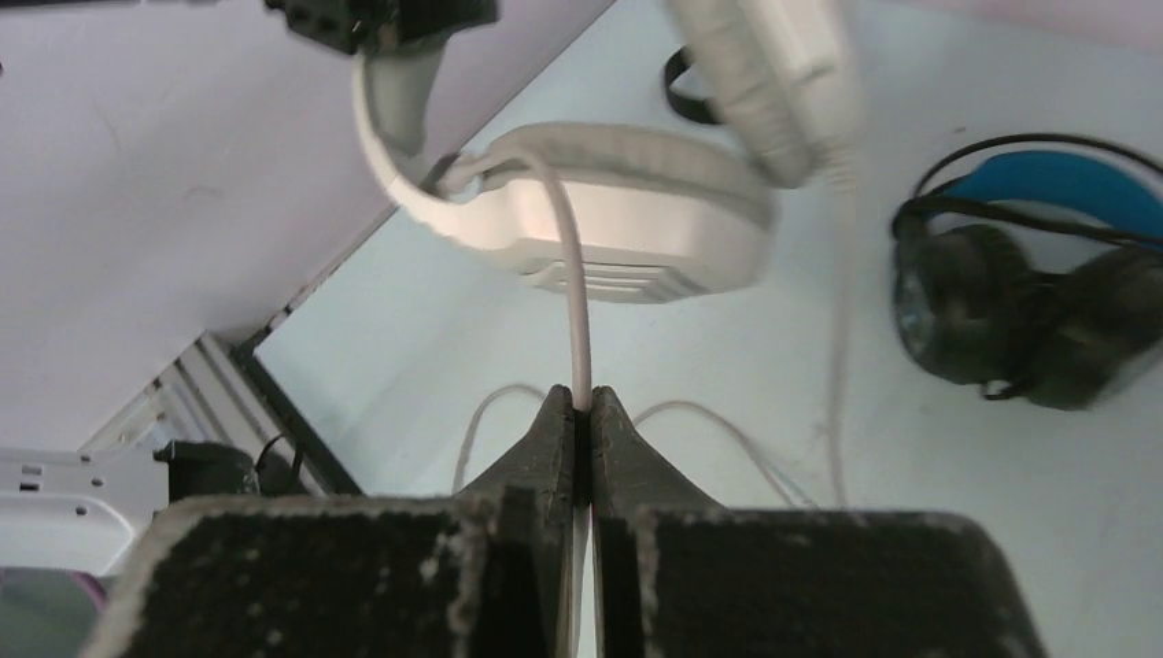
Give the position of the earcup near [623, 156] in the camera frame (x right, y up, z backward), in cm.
(1.2, 5.6, -19.1)
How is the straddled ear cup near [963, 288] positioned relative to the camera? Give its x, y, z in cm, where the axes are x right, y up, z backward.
(22.1, 2.4, -34.3)
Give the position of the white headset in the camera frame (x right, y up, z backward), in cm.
(2.8, 4.0, -19.0)
